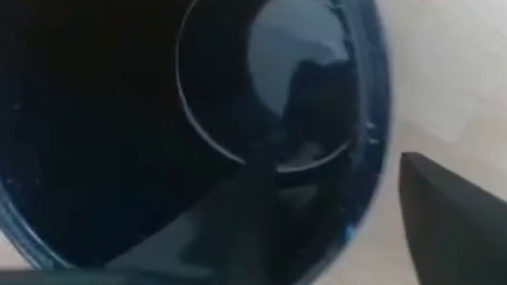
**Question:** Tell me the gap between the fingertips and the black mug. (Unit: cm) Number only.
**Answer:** 8.5

